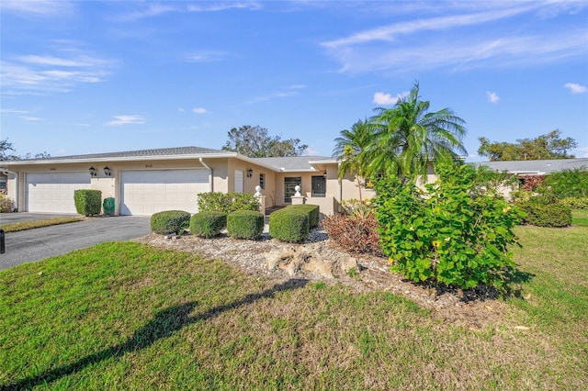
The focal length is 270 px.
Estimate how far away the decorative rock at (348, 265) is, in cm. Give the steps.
Edge pixels: (340, 265), (359, 265)
True size ≈ 34.0 cm
Size in pixels = 359 - 340 = 19 px
Distance = focal length * true size / size in pixels = 270 * 34.0 / 19 = 483.2 cm
